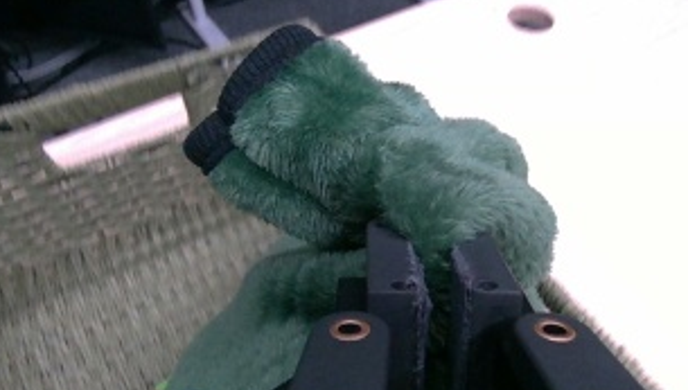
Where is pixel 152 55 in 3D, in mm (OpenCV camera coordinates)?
(-600, -439, 1600)

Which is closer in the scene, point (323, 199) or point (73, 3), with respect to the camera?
point (323, 199)

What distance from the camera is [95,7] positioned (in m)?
1.339

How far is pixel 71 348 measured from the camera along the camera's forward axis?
300mm

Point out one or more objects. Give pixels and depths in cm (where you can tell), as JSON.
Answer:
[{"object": "plush fabric", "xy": [386, 163], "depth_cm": 11.2}, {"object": "black ribbed band", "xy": [240, 86]}]

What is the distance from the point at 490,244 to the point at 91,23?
1.547m

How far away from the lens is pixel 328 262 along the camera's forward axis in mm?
124

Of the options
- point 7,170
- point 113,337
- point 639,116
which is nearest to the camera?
point 7,170

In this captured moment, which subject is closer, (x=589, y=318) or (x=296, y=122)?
(x=296, y=122)

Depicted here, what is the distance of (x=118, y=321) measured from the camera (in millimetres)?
310

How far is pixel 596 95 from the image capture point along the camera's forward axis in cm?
44.0

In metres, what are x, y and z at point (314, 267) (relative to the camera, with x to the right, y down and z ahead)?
(-0.007, 0.018, 0.123)

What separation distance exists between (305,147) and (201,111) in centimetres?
21.4

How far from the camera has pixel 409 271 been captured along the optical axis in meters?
0.085

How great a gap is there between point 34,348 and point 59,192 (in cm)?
9.5

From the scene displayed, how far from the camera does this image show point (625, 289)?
0.314 m

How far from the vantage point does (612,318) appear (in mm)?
302

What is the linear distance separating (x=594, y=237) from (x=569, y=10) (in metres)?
0.310
